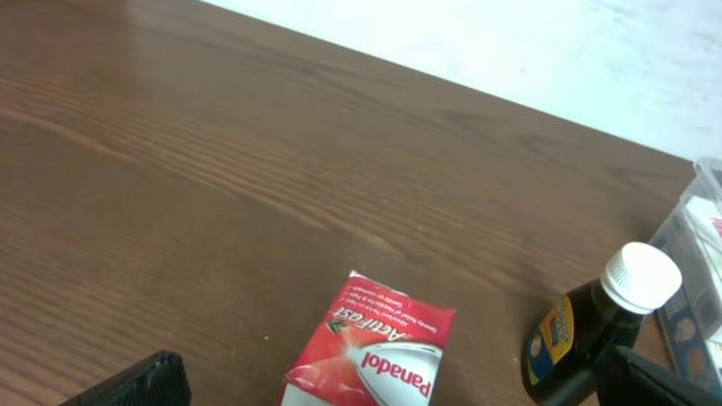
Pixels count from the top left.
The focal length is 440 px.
The spot at (205, 178) farther than the red box at (369, 365) by?
[a] 9.6 cm
[b] 13.9 cm
b
Check if the dark bottle at (594, 338) is closer to camera than the container at (719, 178).
[a] Yes
[b] No
a
From where the camera stands, is the spot at (173, 160) or the spot at (473, 168) closer?
[a] the spot at (173, 160)
[b] the spot at (473, 168)
a
Find the depth of the spot at (385, 251).
[a] 115.1 cm
[b] 76.0 cm
[c] 33.1 cm
[d] 50.1 cm
c
Guess how far the spot at (146, 95) is from the lens.
[a] 5.0 cm
[b] 10.2 cm
[c] 21.1 cm
[d] 43.5 cm
d
What's nearer the camera in this picture, the spot at (682, 257) or the spot at (444, 382)?
[a] the spot at (682, 257)
[b] the spot at (444, 382)
b
